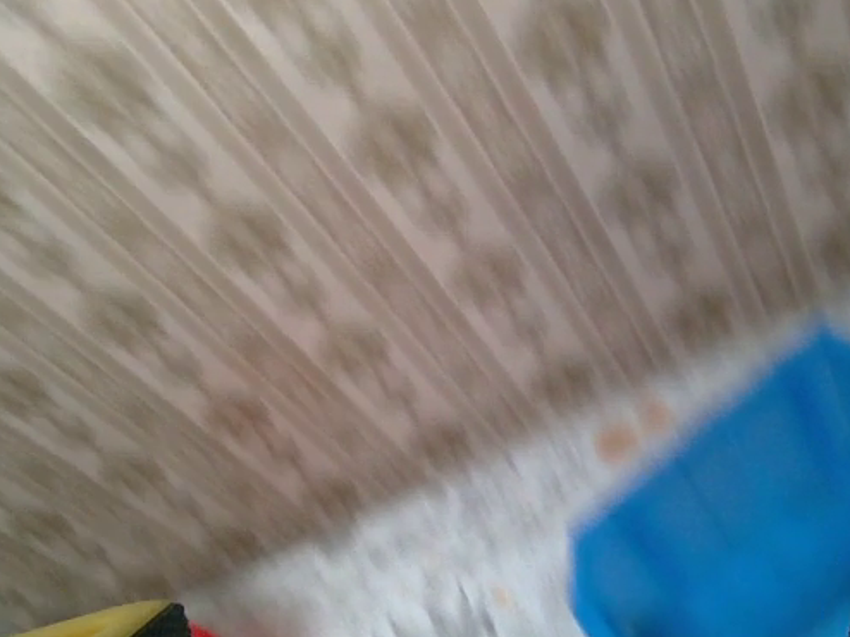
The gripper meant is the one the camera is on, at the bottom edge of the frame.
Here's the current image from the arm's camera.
The distance separating the larger blue bin at pixel (800,527) from the fingertips is 16.3 in.
